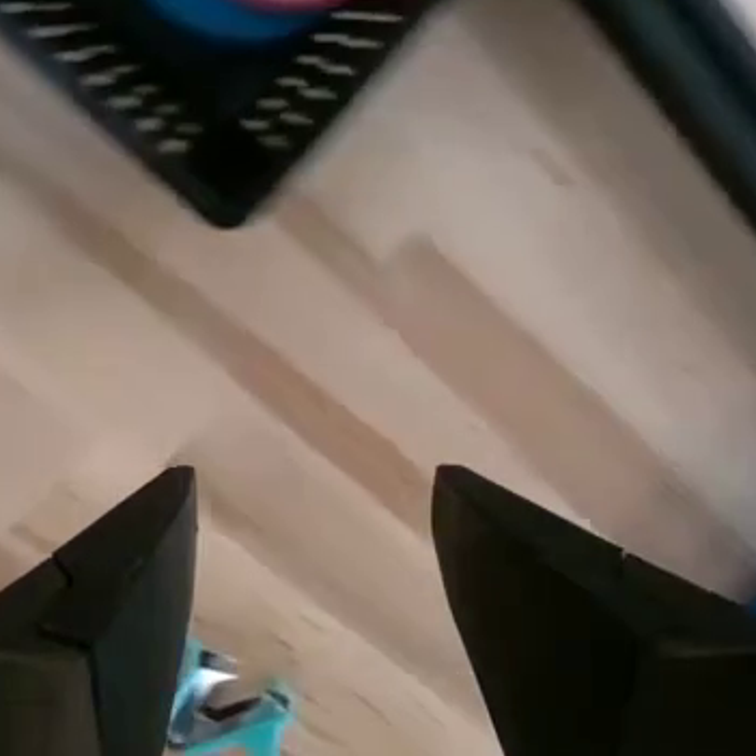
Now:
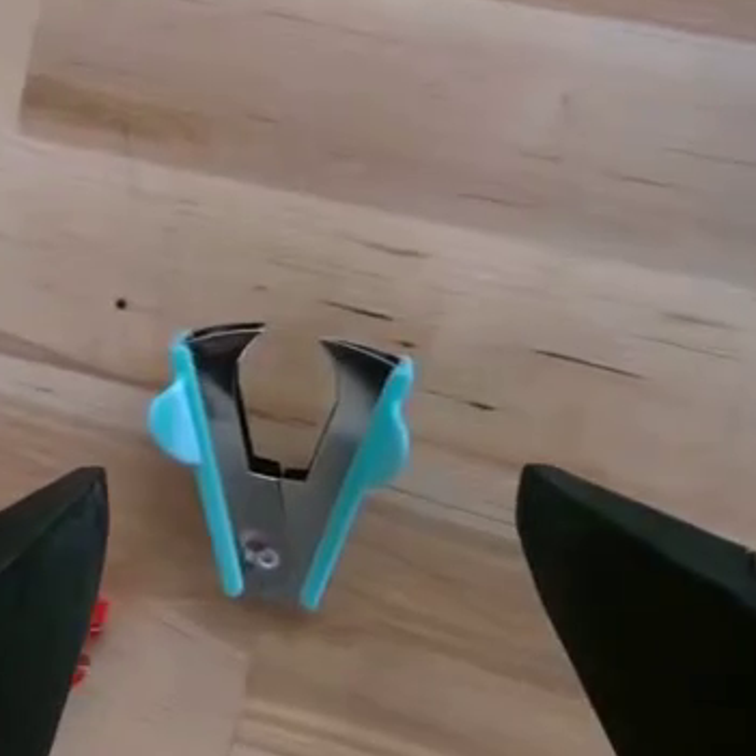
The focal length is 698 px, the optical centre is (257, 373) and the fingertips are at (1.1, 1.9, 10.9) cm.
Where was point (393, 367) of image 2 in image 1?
[283, 711]
